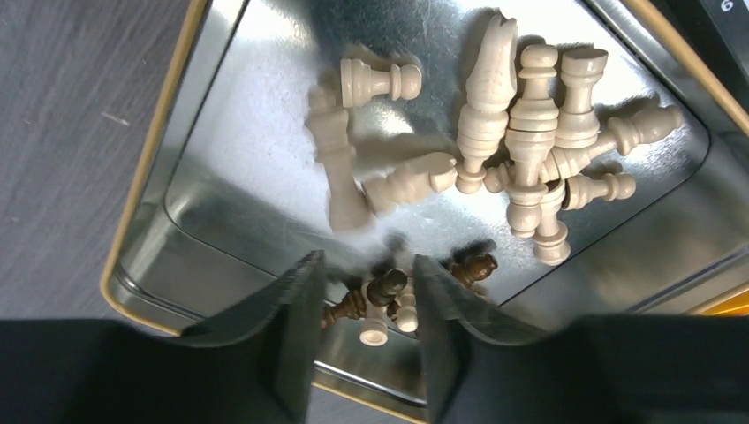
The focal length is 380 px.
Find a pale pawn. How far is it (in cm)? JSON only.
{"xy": [365, 83], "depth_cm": 12.7}
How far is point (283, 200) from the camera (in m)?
0.177
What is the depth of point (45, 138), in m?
0.169
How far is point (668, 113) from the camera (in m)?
0.133
